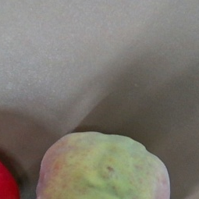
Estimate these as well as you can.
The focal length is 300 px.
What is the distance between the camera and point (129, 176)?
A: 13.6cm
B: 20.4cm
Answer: A
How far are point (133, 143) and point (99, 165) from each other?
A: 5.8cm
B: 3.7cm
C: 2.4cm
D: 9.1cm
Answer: C
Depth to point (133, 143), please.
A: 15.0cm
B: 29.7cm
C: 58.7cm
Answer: A
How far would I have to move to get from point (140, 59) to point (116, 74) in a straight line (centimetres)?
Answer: 1.5cm
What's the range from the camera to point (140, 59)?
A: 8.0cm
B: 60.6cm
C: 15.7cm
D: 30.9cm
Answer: C
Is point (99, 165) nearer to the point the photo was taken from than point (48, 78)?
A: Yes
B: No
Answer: A
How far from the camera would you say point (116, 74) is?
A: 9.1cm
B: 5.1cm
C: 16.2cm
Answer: C
